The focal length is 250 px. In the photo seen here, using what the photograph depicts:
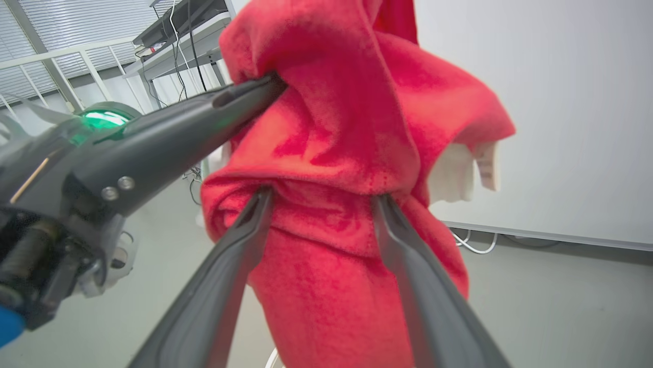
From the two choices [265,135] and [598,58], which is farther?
[598,58]

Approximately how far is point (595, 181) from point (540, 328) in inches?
12.43

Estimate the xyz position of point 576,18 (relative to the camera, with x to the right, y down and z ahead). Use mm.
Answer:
(405, -263, 369)

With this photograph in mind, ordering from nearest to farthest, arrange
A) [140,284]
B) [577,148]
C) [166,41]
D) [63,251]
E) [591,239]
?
[63,251]
[577,148]
[591,239]
[140,284]
[166,41]

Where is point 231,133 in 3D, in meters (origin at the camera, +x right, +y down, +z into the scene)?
(-0.034, -0.018, 0.092)

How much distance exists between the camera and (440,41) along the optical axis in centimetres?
48.5

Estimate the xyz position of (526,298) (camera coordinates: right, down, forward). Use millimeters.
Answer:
(455, 261, 539)

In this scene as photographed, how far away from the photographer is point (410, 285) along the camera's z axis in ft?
0.223

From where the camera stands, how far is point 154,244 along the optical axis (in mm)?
1170

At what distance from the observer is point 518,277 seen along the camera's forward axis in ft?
1.921

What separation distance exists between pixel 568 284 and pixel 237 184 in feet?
2.520

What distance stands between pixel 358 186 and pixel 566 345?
649 mm

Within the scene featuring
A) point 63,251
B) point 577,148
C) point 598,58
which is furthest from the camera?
point 577,148

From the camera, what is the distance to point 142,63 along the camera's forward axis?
3.963ft

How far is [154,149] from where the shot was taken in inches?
3.11

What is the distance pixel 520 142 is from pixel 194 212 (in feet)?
4.635

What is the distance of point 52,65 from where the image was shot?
1.288 meters

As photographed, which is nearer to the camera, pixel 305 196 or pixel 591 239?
pixel 305 196

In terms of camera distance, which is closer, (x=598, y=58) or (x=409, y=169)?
(x=409, y=169)

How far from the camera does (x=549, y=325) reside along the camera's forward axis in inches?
18.93

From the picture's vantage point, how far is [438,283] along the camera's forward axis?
0.064 meters

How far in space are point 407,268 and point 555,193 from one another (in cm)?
65.6

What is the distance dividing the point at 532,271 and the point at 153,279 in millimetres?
1236
